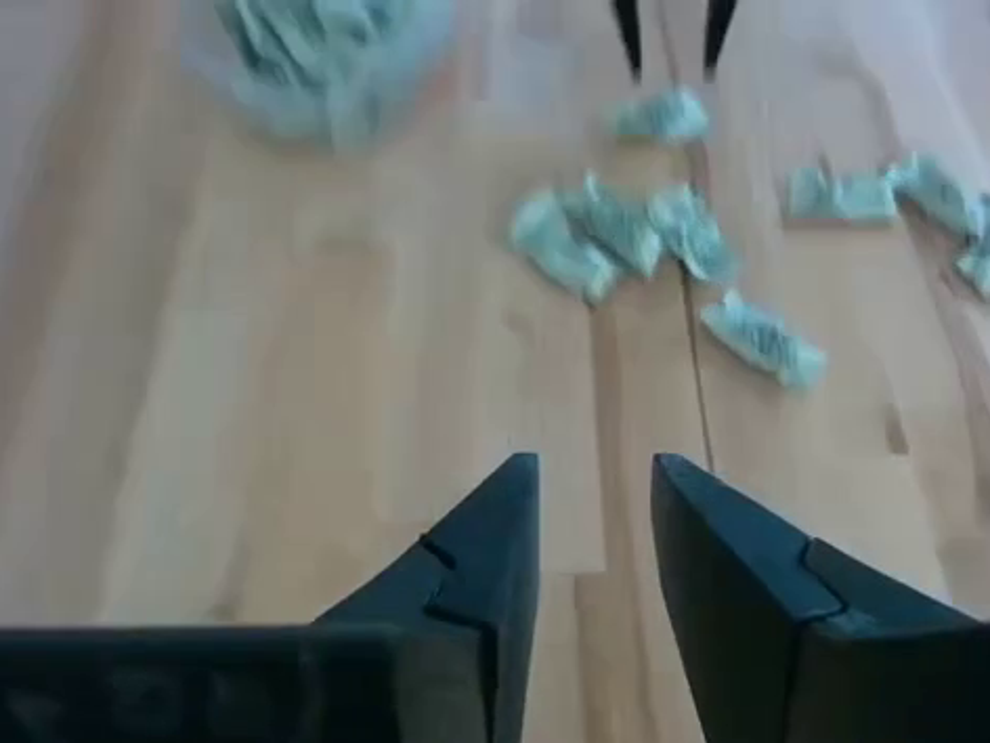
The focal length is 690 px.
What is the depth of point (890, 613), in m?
0.06
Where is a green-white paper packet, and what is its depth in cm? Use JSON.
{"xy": [751, 332], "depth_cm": 29.5}
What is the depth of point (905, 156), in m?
0.36
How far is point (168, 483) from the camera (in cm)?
25.3
